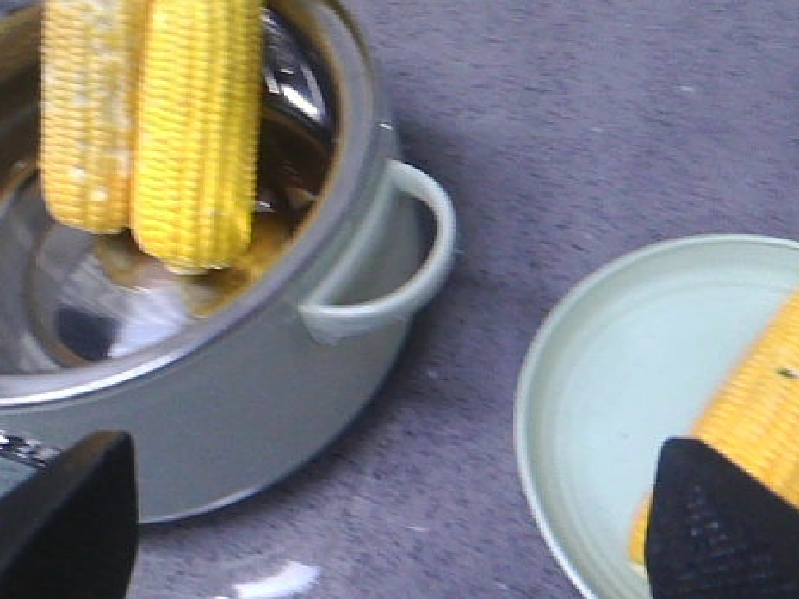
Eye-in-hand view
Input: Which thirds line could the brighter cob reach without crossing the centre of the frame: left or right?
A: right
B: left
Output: A
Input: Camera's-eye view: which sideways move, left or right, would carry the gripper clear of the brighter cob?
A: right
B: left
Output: B
